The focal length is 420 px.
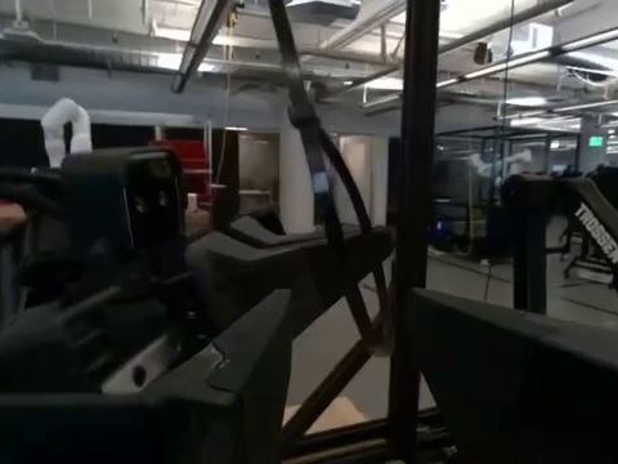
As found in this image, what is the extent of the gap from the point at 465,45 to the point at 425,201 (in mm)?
5094

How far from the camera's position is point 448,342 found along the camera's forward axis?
0.090m

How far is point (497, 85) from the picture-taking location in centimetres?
506.9

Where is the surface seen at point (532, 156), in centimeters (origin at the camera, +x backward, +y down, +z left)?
(-495.6, -90.7, -269.3)

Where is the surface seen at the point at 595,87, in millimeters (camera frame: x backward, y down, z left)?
(-4923, -1743, -3451)

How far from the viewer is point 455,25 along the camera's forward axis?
449.0 centimetres

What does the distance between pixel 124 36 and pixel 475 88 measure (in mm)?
4049

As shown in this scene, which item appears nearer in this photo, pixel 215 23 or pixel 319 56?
pixel 215 23

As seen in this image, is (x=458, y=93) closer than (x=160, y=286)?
No

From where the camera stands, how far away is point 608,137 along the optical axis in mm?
4904

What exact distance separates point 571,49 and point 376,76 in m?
2.175

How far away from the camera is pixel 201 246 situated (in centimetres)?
17.3

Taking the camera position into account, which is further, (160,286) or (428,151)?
(428,151)

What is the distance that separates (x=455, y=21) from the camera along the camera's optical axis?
444.6 cm

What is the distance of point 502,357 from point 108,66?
5.452 m

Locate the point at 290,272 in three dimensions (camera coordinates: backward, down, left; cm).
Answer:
(-17.8, 1.7, 0.8)

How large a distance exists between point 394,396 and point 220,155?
12.774ft

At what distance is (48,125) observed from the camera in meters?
2.233

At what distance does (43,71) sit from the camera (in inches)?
174.40

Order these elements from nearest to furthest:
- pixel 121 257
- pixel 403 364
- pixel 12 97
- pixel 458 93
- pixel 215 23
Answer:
pixel 121 257
pixel 403 364
pixel 215 23
pixel 12 97
pixel 458 93

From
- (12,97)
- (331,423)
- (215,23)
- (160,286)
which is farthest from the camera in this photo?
(12,97)

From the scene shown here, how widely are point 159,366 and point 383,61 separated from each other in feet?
17.731

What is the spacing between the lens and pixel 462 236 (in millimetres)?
4931
